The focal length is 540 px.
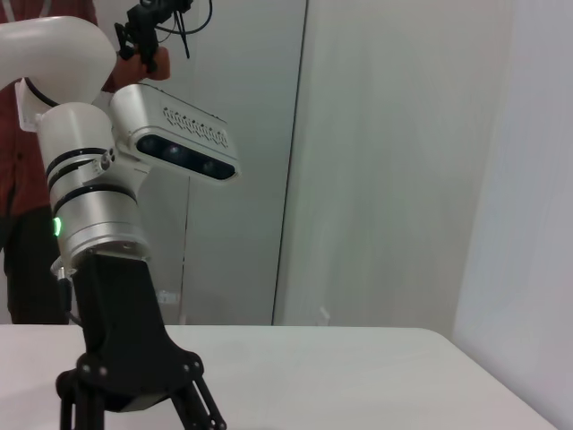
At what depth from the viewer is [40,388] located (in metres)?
0.523

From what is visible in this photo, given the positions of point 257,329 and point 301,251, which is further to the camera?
point 301,251

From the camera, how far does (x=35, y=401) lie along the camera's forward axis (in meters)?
0.501

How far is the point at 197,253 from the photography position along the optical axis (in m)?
1.692

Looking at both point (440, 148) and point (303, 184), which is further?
point (303, 184)

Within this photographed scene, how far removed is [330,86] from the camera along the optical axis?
1.469 metres

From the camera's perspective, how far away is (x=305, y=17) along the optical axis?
159.6cm

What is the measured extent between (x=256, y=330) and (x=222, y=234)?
0.997 metres

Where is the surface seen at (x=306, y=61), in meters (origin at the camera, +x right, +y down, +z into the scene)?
(0.041, -0.457, 1.602)

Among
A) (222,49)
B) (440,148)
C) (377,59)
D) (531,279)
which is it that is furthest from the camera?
(222,49)

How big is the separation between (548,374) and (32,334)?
0.574 meters

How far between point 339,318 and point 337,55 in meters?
0.693

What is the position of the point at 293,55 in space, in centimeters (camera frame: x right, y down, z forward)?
(0.2, -47.6, 161.2)

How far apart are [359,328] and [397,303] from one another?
1.345 ft

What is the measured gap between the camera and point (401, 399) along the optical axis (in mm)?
595

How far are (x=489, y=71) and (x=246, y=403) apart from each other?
0.692 m

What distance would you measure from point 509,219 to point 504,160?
0.242 ft

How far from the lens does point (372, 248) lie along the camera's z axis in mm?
1254

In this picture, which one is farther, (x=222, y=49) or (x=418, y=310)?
(x=222, y=49)

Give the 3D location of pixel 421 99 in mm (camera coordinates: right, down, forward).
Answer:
(261, -237, 1104)

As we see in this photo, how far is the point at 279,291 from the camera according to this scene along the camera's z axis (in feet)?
5.908

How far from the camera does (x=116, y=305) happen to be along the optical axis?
32.8cm

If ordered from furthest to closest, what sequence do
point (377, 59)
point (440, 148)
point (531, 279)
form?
point (377, 59), point (440, 148), point (531, 279)
